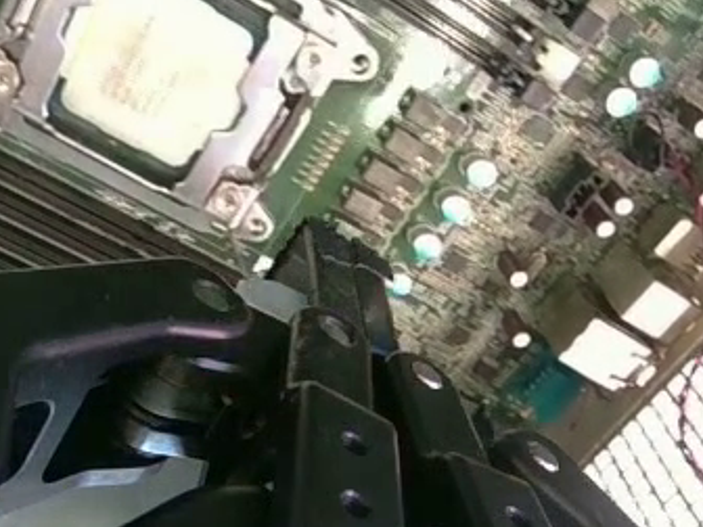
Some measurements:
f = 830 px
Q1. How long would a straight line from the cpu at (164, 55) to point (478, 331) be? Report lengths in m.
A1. That's roughly 0.130 m.

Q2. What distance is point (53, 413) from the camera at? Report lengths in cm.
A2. 8.9 cm or so.

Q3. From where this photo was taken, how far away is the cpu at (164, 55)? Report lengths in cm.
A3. Somewhere near 21.6 cm.

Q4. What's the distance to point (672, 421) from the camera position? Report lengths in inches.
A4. It's about 9.2 in away.

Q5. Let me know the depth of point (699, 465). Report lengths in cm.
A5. Maybe 21.8 cm.

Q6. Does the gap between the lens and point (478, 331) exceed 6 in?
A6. yep

